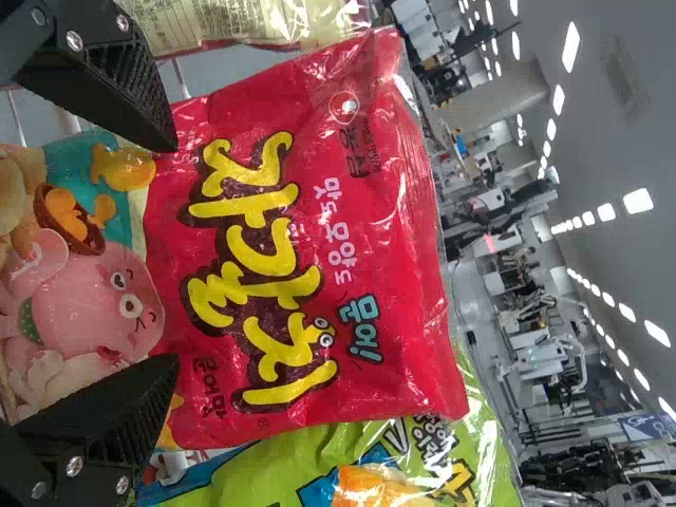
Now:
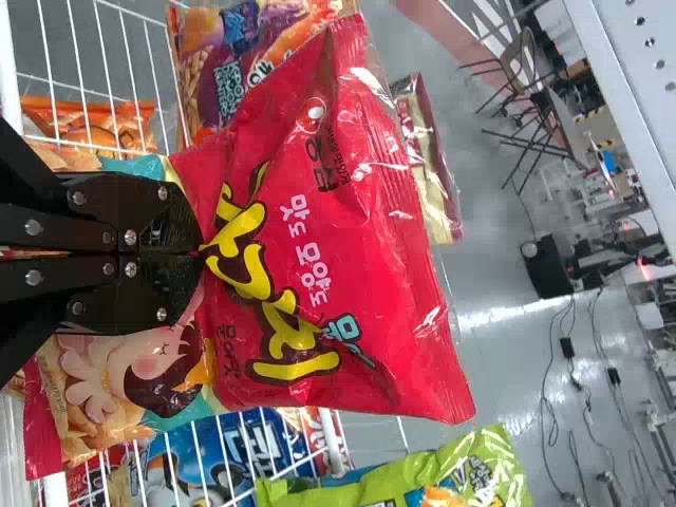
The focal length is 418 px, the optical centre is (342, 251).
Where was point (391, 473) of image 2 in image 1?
[270, 456]
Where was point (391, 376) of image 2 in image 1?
moved
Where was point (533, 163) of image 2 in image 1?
hidden
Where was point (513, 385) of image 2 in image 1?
hidden
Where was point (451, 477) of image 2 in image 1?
[382, 444]
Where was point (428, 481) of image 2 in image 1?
[342, 456]
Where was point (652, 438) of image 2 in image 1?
[500, 388]
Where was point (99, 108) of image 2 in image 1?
out of view
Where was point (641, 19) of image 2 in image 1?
out of view
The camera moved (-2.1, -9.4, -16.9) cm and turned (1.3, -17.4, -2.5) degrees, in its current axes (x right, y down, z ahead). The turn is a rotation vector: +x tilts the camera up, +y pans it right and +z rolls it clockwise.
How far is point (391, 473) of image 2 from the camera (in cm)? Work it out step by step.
Match in image 1: (270, 456)
Lens distortion: small
Corrected for the turn = (270, 456) rotated by (-1.3, 17.4, 2.5) degrees = (389, 465)
Parallax in y = 465 - 473 = -8 px, too small to triangulate
Depth: about 34.7 cm
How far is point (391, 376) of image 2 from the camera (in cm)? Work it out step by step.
Match in image 1: it moved, so can't triangulate
Depth: about 15.1 cm
